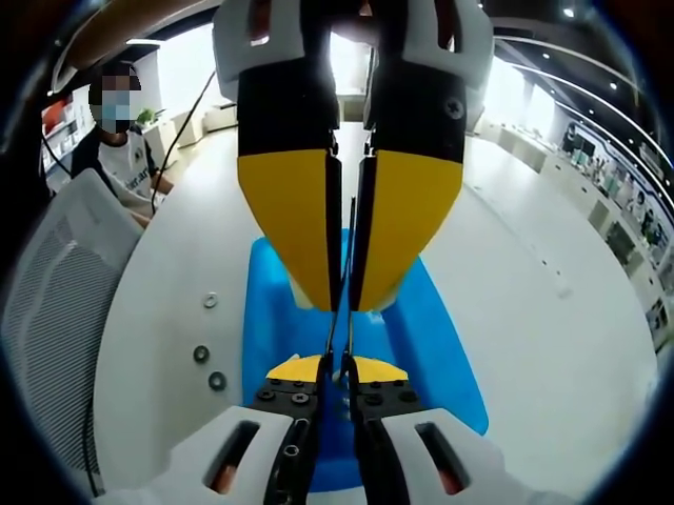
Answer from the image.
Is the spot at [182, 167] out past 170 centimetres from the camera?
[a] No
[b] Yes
b

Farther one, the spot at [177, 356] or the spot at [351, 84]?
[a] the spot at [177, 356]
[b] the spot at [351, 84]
b

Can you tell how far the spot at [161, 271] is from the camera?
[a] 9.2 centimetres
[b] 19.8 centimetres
b

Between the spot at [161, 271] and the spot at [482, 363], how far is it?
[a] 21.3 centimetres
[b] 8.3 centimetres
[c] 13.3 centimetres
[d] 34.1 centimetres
d

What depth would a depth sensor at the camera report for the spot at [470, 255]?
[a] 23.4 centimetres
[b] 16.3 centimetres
a

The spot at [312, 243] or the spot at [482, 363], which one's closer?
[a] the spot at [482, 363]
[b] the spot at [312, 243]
b

